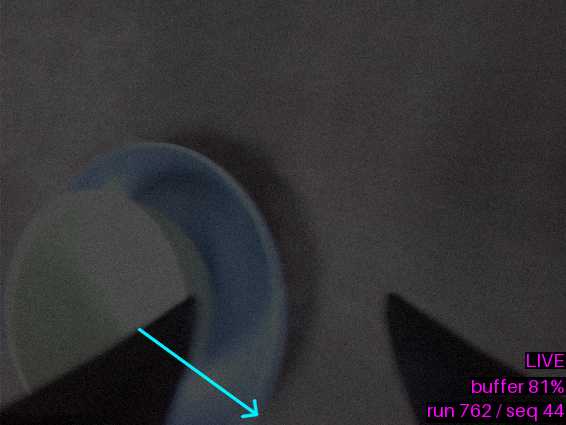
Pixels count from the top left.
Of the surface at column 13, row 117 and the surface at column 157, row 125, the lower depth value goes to the surface at column 157, row 125.
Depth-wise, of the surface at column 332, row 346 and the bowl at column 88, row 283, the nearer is the surface at column 332, row 346.
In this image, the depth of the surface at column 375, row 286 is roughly 208 millimeters.
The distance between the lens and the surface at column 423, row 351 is 94 millimeters.
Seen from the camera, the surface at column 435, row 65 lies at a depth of 198 millimeters.
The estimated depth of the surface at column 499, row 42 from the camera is 186 millimeters.
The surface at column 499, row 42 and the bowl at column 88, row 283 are 273 millimeters apart.
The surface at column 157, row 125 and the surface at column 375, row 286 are 179 millimeters apart.
